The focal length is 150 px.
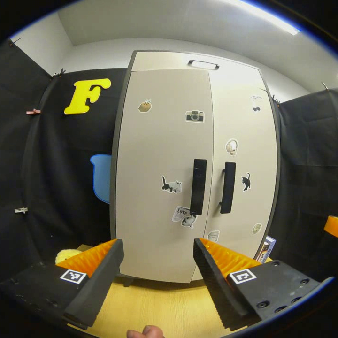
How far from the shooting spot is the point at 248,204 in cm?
39.0

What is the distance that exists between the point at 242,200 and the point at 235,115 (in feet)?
0.931

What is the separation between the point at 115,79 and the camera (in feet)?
2.630

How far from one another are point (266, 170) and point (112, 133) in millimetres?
781

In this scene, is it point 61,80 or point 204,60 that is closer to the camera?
point 204,60

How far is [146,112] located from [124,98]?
97 mm

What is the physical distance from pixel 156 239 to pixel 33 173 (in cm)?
85.0

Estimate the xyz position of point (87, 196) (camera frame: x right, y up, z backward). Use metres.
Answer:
(-0.462, -0.177, -0.759)

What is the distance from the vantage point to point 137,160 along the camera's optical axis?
388 mm

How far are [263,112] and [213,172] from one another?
300 mm

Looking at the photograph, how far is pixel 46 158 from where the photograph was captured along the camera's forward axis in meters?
0.679

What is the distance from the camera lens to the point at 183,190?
38.3cm

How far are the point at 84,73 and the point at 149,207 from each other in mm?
1175

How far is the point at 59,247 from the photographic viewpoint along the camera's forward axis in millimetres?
652

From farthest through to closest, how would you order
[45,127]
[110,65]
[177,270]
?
[110,65]
[45,127]
[177,270]

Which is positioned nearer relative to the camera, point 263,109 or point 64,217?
point 263,109

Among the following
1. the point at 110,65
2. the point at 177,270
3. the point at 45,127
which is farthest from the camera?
the point at 110,65

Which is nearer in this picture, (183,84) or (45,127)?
(183,84)

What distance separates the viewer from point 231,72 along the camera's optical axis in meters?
0.424

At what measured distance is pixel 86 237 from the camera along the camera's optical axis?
2.384ft

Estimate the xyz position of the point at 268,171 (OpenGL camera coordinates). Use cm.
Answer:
(30.9, -0.7, -39.1)

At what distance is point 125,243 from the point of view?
0.389m

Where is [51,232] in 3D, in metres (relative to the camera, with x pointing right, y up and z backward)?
(-0.732, -0.458, -0.643)
